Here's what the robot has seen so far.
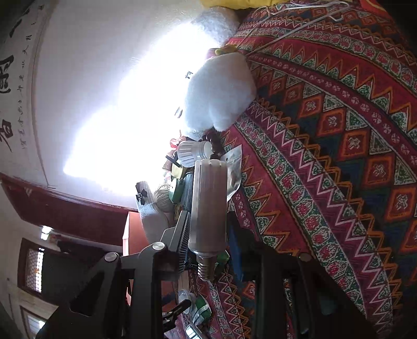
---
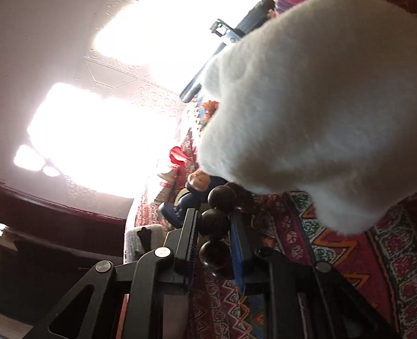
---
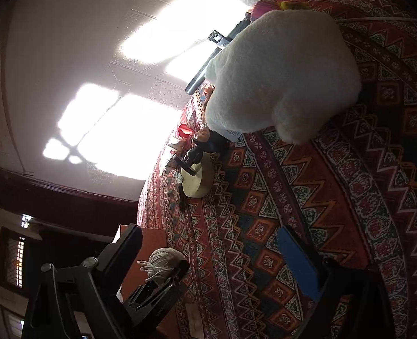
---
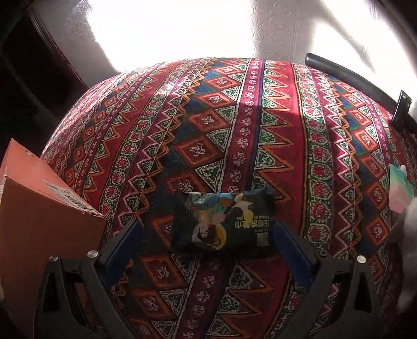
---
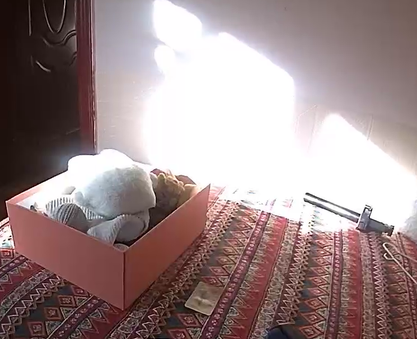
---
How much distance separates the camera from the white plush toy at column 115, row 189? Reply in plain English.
From the lens, the white plush toy at column 115, row 189 is about 54.8 centimetres away.

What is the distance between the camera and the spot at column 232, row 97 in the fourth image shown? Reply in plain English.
The distance from the camera to the spot at column 232, row 97 in the fourth image shown is 16.2 centimetres.

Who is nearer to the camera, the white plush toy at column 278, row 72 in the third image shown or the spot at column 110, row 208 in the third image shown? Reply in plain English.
Of the two, the white plush toy at column 278, row 72 in the third image shown and the spot at column 110, row 208 in the third image shown, the one nearest the camera is the white plush toy at column 278, row 72 in the third image shown.

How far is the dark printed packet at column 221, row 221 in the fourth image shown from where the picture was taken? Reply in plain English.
The distance from the camera to the dark printed packet at column 221, row 221 in the fourth image shown is 10.5 centimetres.

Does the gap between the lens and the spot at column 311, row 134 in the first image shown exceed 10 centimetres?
Yes.

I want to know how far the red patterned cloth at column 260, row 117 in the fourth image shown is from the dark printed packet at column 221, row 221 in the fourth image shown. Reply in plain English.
The Euclidean distance from the red patterned cloth at column 260, row 117 in the fourth image shown to the dark printed packet at column 221, row 221 in the fourth image shown measures 10.4 centimetres.

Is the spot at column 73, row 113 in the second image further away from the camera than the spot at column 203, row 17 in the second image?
Yes.

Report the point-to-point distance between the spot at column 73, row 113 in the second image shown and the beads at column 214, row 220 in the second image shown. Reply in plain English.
The straight-line distance between the spot at column 73, row 113 in the second image shown and the beads at column 214, row 220 in the second image shown is 57.1 centimetres.

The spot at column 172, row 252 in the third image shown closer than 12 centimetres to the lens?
No.

